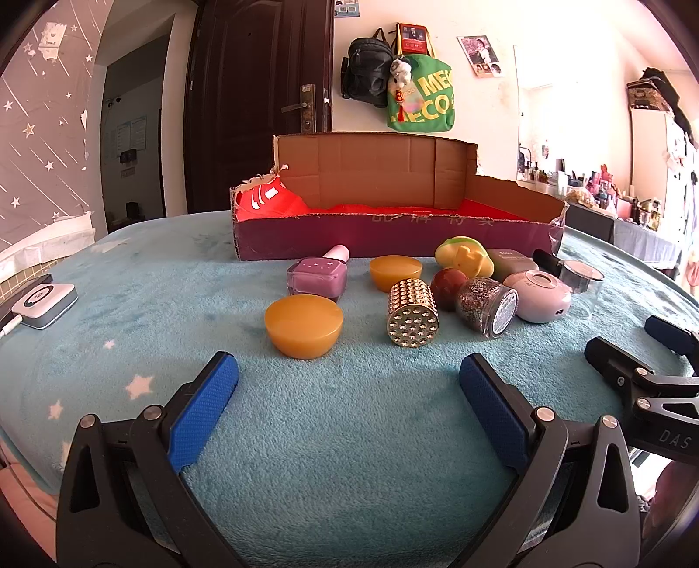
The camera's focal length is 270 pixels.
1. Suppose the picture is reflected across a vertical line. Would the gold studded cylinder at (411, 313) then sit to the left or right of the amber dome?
Left
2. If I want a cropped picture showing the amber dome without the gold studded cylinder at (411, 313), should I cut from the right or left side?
Right
